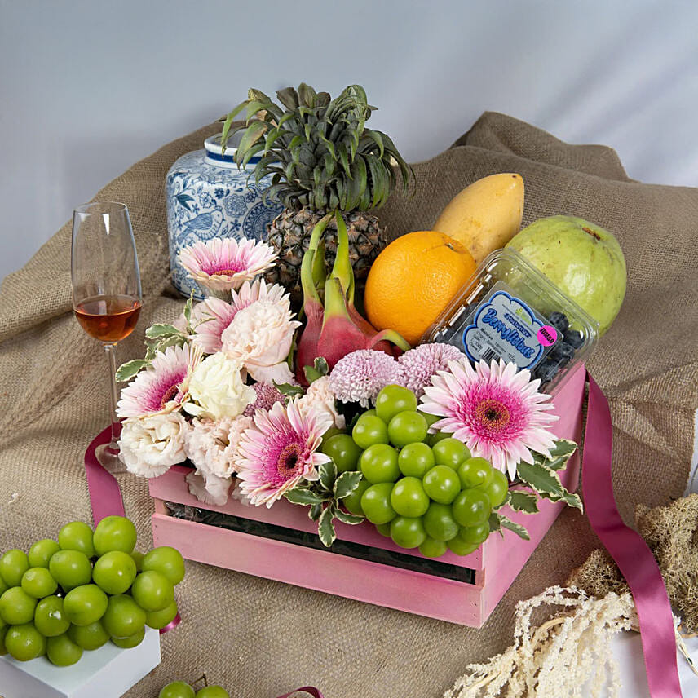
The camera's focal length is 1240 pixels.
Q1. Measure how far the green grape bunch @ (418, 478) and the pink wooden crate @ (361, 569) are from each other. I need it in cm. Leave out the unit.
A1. 11.1

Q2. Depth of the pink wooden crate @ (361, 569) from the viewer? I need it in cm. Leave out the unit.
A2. 91.8

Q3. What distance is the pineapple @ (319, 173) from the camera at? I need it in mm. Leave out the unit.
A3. 1071

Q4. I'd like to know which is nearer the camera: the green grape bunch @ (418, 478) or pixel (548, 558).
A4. green grape bunch @ (418, 478)

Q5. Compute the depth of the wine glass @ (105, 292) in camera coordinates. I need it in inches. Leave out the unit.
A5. 41.1

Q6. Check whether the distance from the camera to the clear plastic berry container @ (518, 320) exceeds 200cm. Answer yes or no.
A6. No.

